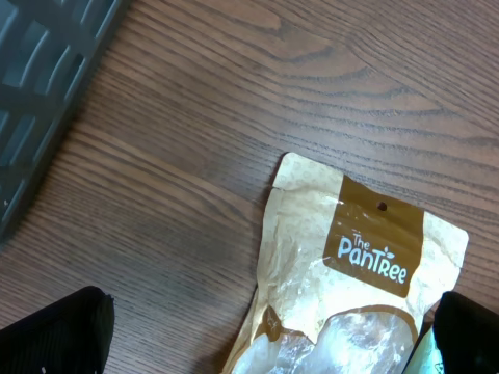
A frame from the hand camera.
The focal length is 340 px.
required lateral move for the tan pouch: right
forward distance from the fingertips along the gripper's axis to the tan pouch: 104mm
